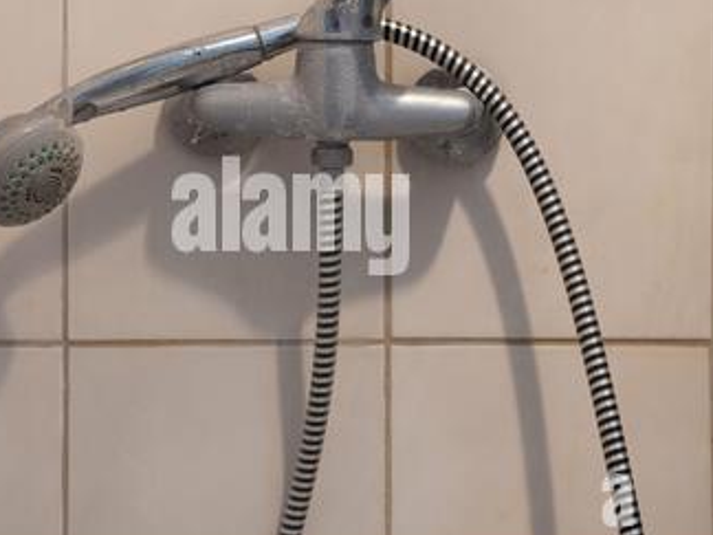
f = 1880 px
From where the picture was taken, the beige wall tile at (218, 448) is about thirty-seven inches away.
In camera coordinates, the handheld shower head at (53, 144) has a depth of thirty-three inches.
